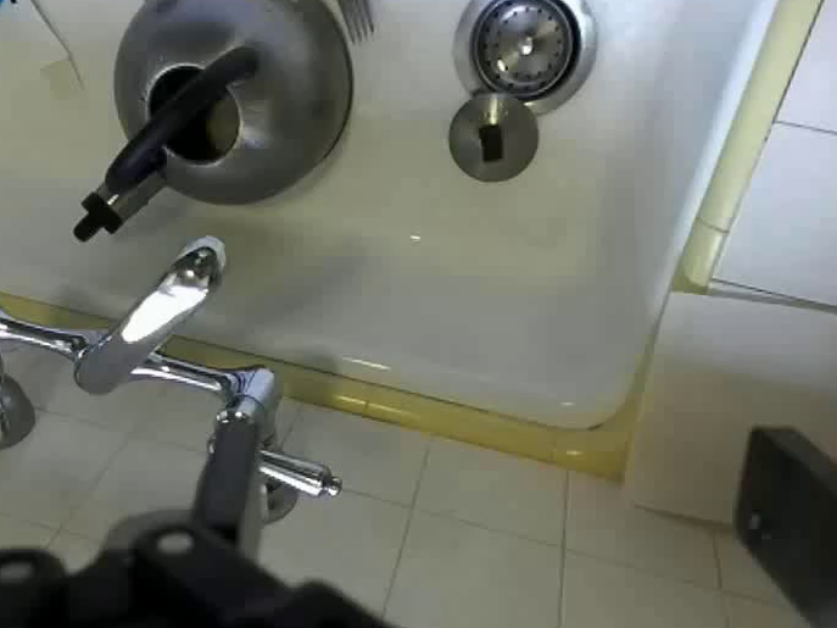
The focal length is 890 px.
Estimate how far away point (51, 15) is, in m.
0.80
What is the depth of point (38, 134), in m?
0.86
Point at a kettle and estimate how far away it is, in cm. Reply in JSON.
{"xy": [233, 84], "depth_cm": 67.4}
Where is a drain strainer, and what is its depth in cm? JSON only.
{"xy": [525, 42], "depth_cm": 71.8}
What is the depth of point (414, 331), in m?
0.76
